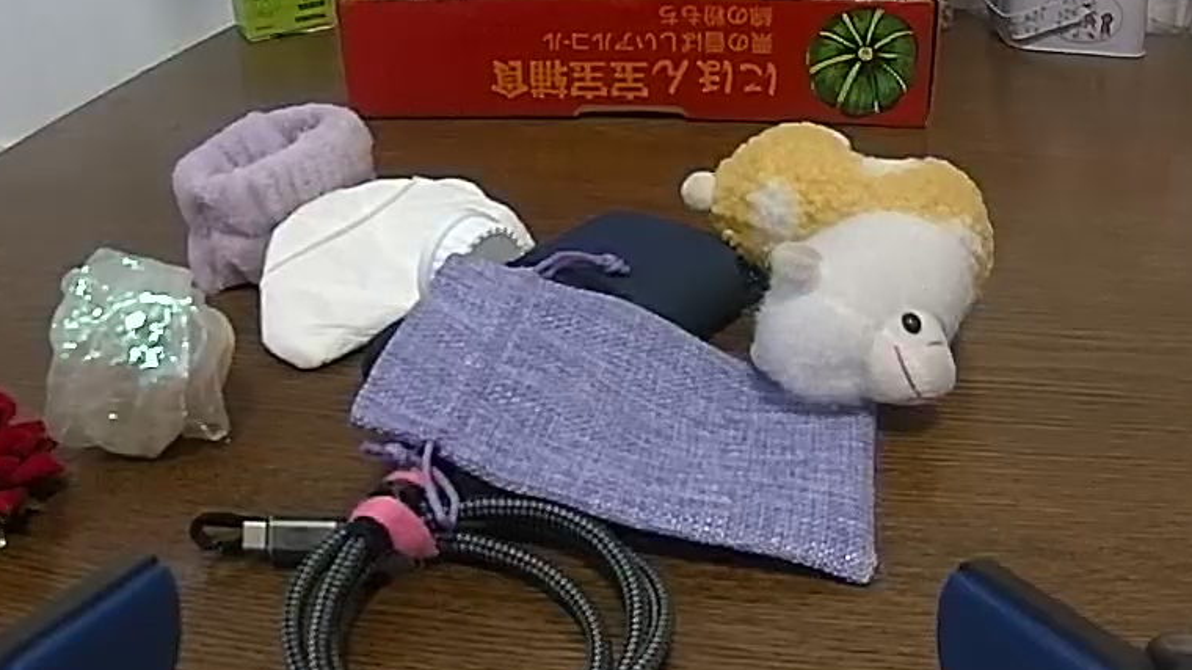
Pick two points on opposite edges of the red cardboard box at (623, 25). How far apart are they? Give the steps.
Physical size ≈ 32.4 cm
Edge pixels: (339, 20), (935, 31)
Size in pixels = √((935 - 339)² + (31 - 20)²) = 596 px
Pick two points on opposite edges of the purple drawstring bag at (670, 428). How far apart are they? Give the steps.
Physical size ≈ 13.8 cm
Edge pixels: (394, 339), (872, 493)
Size in pixels = √((872 - 394)² + (493 - 339)²) = 502 px
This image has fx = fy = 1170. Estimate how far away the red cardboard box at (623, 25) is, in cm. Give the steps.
Depth = focal length · physical size / size in pixels = 1170 · 32.4 / 596 = 63.6 cm
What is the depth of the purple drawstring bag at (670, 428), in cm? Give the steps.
Depth = focal length · physical size / size in pixels = 1170 · 13.8 / 502 = 32.2 cm
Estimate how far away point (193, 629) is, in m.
0.285
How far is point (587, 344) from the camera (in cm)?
35.0
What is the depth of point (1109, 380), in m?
0.369
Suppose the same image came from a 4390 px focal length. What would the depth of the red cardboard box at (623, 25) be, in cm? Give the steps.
Depth = focal length · physical size / size in pixels = 4390 · 32.4 / 596 = 238.7 cm
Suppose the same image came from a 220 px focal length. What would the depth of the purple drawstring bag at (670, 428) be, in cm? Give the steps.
Depth = focal length · physical size / size in pixels = 220 · 13.8 / 502 = 6.0 cm
